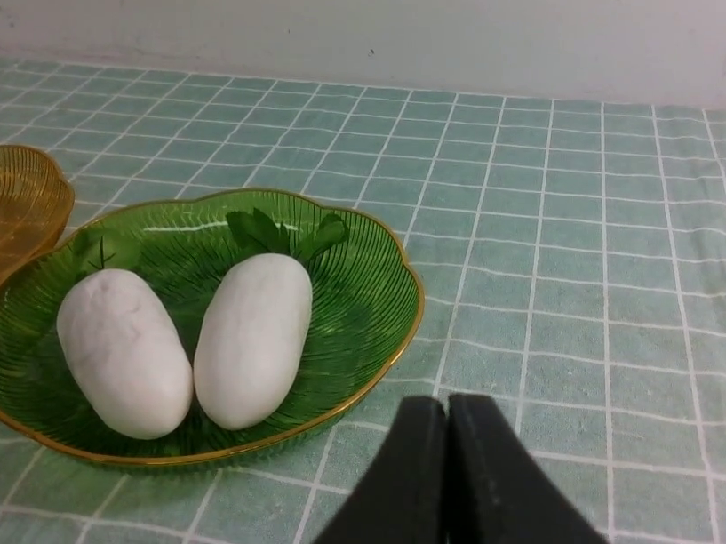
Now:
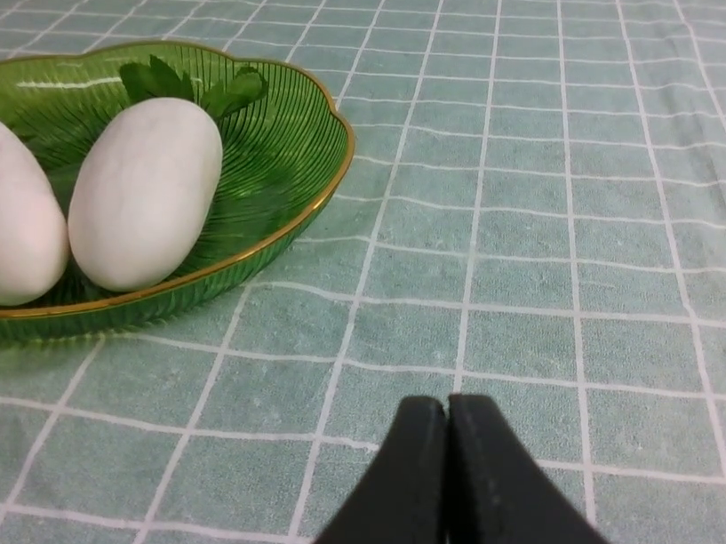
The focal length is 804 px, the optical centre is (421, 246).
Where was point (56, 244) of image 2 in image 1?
[185, 390]
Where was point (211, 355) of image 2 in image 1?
[306, 489]
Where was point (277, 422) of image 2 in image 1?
out of view
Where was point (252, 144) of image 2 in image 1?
[335, 281]
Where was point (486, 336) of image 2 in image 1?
hidden
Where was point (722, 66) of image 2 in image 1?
out of view
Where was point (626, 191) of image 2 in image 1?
[656, 339]
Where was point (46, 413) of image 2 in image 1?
[180, 539]
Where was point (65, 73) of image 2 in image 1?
[181, 218]
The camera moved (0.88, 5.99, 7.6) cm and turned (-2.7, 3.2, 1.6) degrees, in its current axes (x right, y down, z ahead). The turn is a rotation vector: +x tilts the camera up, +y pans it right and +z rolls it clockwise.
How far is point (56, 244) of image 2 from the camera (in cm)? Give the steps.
Same point in image 1: (185, 390)
Lens distortion: small
Corrected for the turn = (185, 390) rotated by (2.7, -3.2, -1.6) degrees = (141, 361)
Parallax in y = 361 - 244 = 117 px
Pixels from centre = 361 - 246 = 115 px
Depth = (focal length * move down - pixels from centre * move ahead) / parallax = (804 * 5.99 - 115 * 7.6) / 117 = (4815.96 - 874) / 117 = 3941.96 / 117 = 33.7 cm
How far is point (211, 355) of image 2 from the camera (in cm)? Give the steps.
Same point in image 1: (306, 489)
Lens distortion: small
Corrected for the turn = (306, 489) rotated by (2.7, -3.2, -1.6) degrees = (268, 454)
Parallax in y = 454 - 355 = 99 px
Pixels from centre = 454 - 246 = 208 px
Depth = (focal length * move down - pixels from centre * move ahead) / parallax = (804 * 5.99 - 208 * 7.6) / 99 = (4815.96 - 1580.8) / 99 = 3235.16 / 99 = 32.7 cm
